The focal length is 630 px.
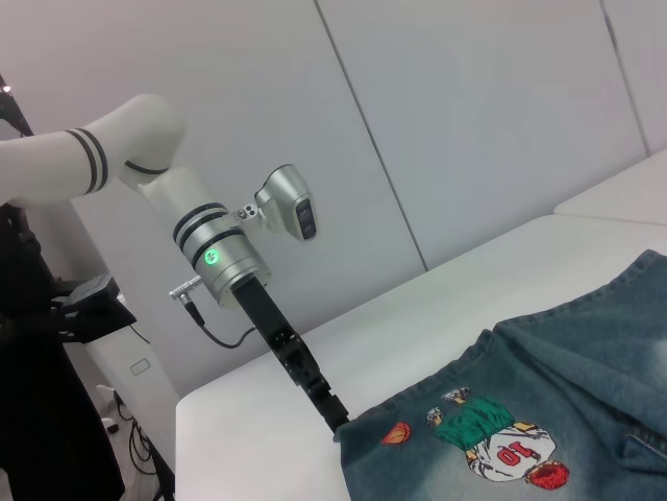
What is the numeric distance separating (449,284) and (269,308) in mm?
378

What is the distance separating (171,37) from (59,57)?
135mm

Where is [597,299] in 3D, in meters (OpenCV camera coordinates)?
(0.244, 0.045, 0.605)

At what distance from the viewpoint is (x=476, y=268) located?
2.785 feet

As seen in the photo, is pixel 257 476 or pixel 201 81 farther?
pixel 201 81

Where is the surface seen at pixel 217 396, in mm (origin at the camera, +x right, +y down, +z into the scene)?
(-158, 185, 815)

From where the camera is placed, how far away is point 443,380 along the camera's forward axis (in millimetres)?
588

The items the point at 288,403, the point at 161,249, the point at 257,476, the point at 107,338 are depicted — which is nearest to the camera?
the point at 257,476

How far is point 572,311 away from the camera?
603 millimetres

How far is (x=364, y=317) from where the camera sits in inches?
33.76

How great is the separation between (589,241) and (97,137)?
1.833 ft

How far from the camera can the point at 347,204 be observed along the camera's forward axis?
89.0cm

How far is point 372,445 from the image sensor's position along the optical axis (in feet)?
1.77

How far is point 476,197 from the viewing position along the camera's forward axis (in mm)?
935

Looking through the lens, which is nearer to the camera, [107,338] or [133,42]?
[133,42]

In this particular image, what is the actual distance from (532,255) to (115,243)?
0.54 meters

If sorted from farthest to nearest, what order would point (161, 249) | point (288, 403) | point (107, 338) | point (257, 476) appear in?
point (107, 338)
point (161, 249)
point (288, 403)
point (257, 476)

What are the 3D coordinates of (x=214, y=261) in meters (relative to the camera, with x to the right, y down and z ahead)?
(-0.105, 0.008, 0.524)

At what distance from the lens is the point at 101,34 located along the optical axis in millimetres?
779

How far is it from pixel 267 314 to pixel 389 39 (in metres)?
0.50

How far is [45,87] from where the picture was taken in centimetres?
77.8

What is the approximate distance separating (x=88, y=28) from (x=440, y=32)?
0.46m
